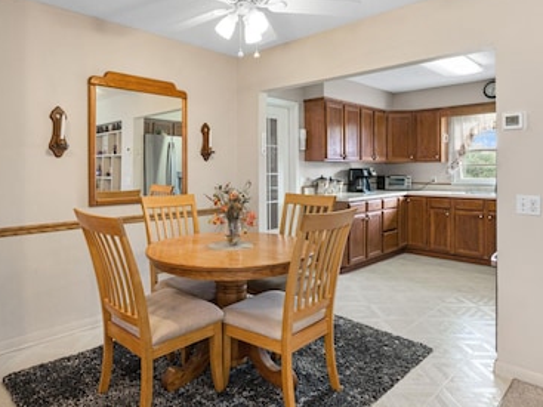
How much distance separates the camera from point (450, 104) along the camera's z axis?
19.2 feet

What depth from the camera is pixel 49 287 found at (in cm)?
286

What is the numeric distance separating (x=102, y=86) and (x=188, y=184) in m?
1.25

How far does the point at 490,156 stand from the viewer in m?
5.77

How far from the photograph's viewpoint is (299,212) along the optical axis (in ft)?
10.6

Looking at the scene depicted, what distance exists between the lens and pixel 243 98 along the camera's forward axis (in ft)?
13.8

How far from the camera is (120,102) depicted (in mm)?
3190

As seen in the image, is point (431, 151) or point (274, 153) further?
point (431, 151)

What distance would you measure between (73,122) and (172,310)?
184 cm

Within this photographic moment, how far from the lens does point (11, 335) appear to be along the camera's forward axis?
105 inches

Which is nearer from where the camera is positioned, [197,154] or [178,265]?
[178,265]

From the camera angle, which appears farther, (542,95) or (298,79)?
(298,79)

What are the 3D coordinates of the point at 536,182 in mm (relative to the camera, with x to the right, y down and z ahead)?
(1594, -140, 2463)

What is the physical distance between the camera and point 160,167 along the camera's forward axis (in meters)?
3.55

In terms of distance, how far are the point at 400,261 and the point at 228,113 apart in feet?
10.5

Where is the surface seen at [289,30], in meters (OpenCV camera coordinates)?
(0.15, -1.59, 3.39)

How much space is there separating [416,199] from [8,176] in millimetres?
5165

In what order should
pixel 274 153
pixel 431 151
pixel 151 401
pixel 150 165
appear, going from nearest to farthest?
pixel 151 401, pixel 150 165, pixel 274 153, pixel 431 151

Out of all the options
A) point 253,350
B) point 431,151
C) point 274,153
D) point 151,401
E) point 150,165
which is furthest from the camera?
point 431,151

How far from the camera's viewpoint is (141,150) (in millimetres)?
3382

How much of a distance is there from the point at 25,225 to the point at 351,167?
455cm

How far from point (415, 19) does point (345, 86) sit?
98.5 inches

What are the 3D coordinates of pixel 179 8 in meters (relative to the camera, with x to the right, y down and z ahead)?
(-0.73, -1.54, 2.83)
